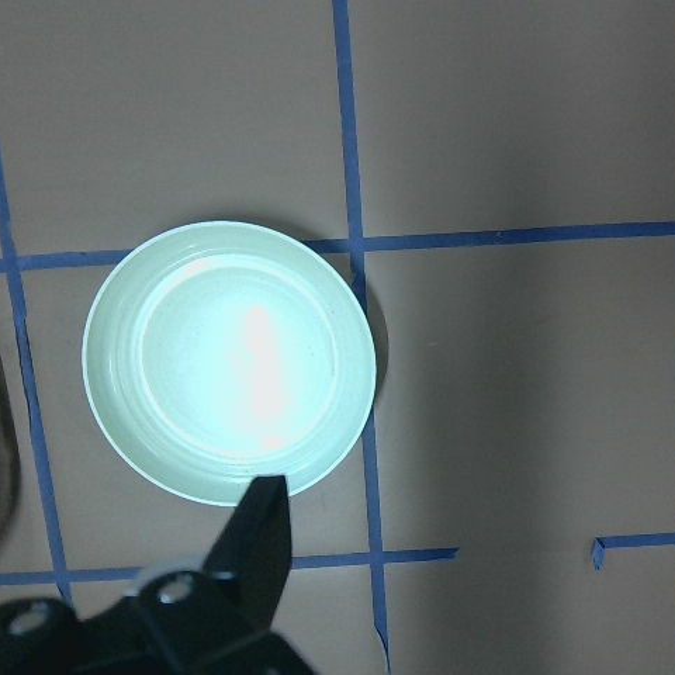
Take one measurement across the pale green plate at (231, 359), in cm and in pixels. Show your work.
Real span: about 19.5 cm
Edges: (86, 387), (370, 335)
Span in the image = sqrt((370 - 86)^2 + (387 - 335)^2) = 289 px
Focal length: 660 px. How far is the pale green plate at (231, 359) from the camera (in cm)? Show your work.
Distance from the camera = focal length * real span / span in the image = 660 * 19.5 / 289 = 44.5 cm
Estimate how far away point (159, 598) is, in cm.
9.8
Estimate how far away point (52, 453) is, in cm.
47.7
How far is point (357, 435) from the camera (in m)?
0.459
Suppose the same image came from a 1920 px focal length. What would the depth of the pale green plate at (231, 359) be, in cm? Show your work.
Distance from the camera = focal length * real span / span in the image = 1920 * 19.5 / 289 = 129.6 cm
